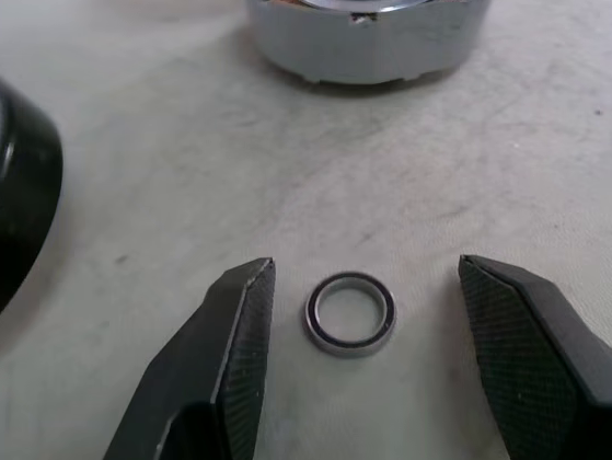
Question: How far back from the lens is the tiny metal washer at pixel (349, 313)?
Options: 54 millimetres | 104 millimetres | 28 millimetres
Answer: 104 millimetres

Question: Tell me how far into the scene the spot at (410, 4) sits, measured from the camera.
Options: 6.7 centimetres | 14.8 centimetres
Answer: 14.8 centimetres

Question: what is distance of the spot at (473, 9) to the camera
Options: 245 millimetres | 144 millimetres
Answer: 144 millimetres

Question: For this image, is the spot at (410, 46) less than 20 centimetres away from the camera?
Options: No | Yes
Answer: Yes

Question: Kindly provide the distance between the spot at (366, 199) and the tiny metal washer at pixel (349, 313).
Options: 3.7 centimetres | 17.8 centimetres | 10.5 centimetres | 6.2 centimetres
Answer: 3.7 centimetres

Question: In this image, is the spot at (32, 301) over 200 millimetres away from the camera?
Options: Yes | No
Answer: No

